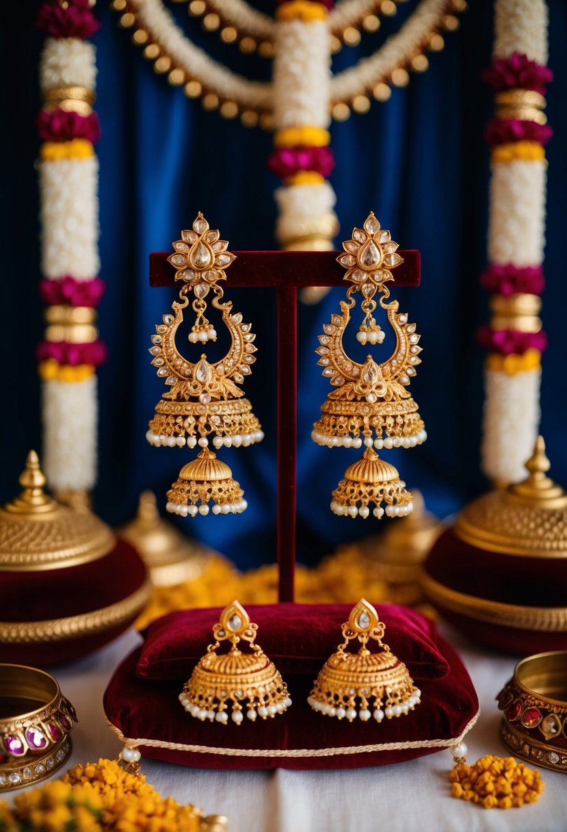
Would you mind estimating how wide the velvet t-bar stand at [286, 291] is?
9.8 centimeters
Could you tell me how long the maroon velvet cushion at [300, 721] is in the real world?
12.9 centimeters
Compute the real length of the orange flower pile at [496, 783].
3.2 centimeters
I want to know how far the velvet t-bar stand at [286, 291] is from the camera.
47.3 centimeters
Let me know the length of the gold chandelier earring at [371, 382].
10.8 centimeters
